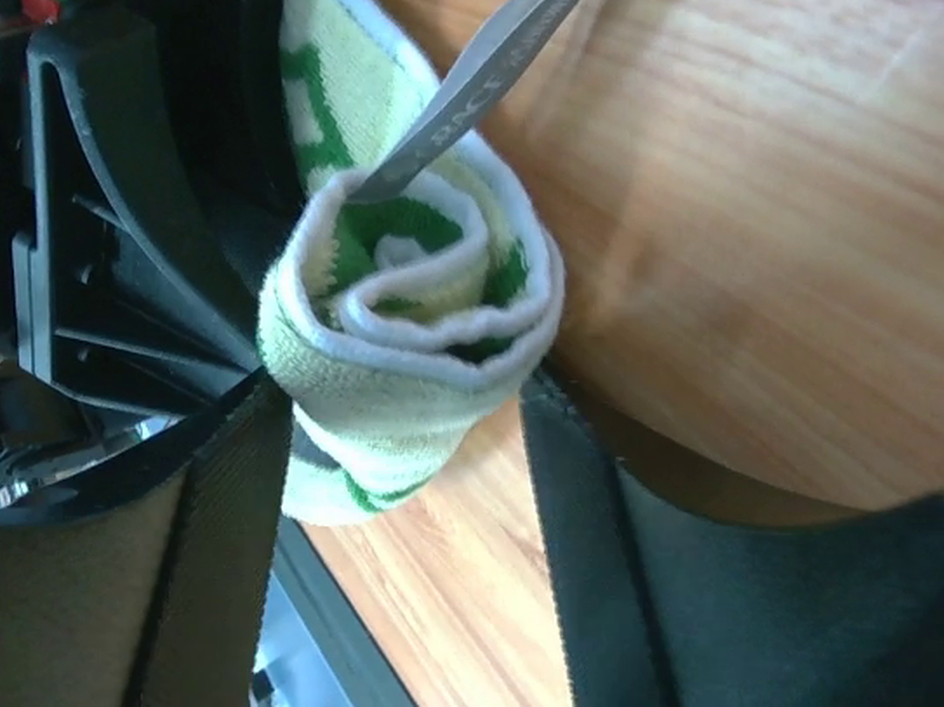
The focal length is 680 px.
The gripper tips — how far from the cloth at (411, 306)? Use a full sentence. The Euclidean distance from the gripper fingertips to the cloth at (411, 306) is 0.037 metres.
You're trying to reach the grey tag at (515, 33). Move left or right? Use a full sentence. Compared with the jaws, the grey tag at (515, 33) is off to the right.
Tell me the distance from the camera to the grey tag at (515, 33). Use a full sentence. The depth of the grey tag at (515, 33) is 0.102 metres.
